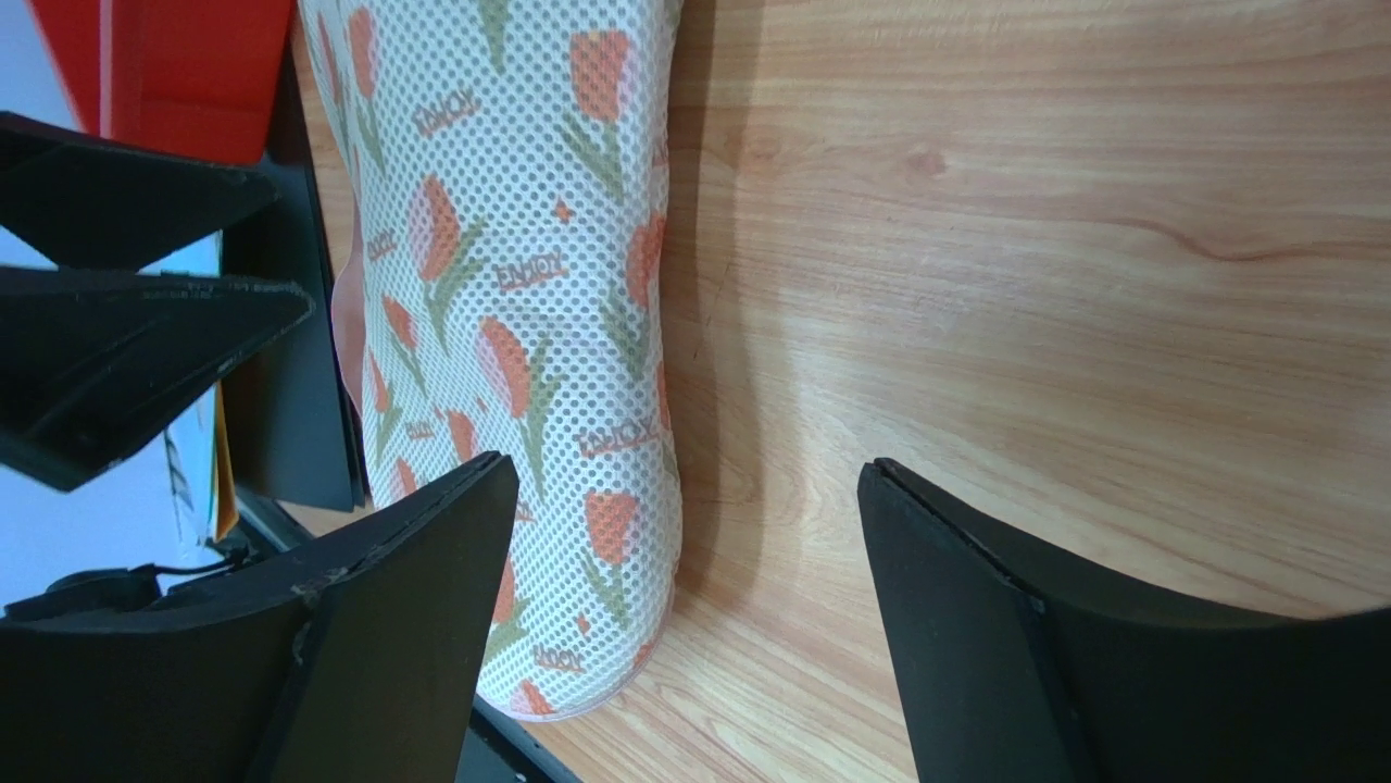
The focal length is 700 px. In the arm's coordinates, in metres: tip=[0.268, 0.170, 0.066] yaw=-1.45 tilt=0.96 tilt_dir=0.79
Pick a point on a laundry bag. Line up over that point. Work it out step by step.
Laundry bag: at (522, 325)
Going straight down, the gripper lands at: (820, 424)
Error right in the image ≈ -0.064 m
Error up in the image ≈ 0.027 m
Image right, in the arm's axes = (cos(yaw), sin(yaw)) = (cos(-1.45), sin(-1.45)) = (0.121, -0.993)
Image up, in the arm's axes = (-sin(yaw), cos(yaw)) = (0.993, 0.121)
Move = error right × image right + error up × image up = -0.064 × (0.121, -0.993) + 0.027 × (0.993, 0.121) = (0.019, 0.067) m
Goal = tip + move = (0.268, 0.170) + (0.019, 0.067) = (0.287, 0.237) m
Distance to move = √(0.019² + 0.067²) = 0.070 m
Lined up before the move (within 0.02 m)? 0.070 ≥ 0.02, so no
